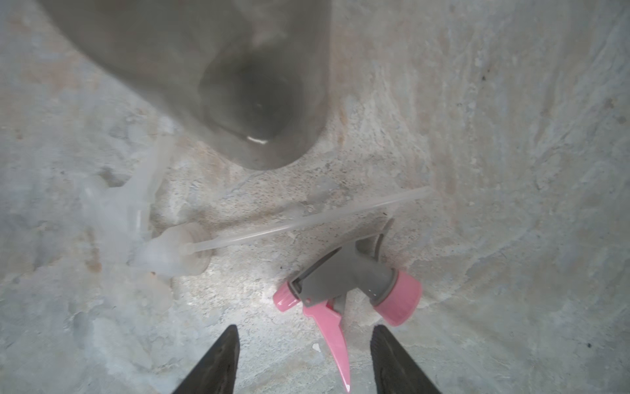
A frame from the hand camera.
Prompt: Depth to the translucent nozzle at (142, 222), please.
Response: About 14.6 centimeters

Prompt: How far laterally do the gripper fingers have to travel to be aligned with the translucent nozzle at (142, 222)?
Response: 10.8 centimeters left

Prompt: my fingertips and the grey-and-pink nozzle at (351, 279): how far apart?
Response: About 5.5 centimeters

Prompt: vertical gripper-frame offset to the translucent nozzle at (142, 222)?
Response: 1.6 centimeters up

